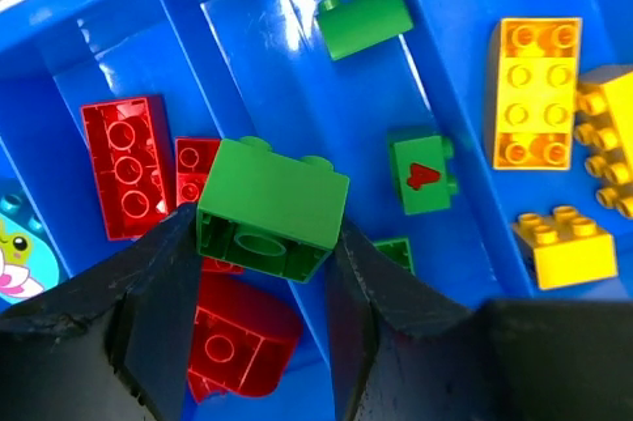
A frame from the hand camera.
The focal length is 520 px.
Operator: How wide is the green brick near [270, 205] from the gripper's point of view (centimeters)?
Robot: roughly 3.0 cm
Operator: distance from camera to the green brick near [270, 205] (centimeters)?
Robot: roughly 11.2 cm
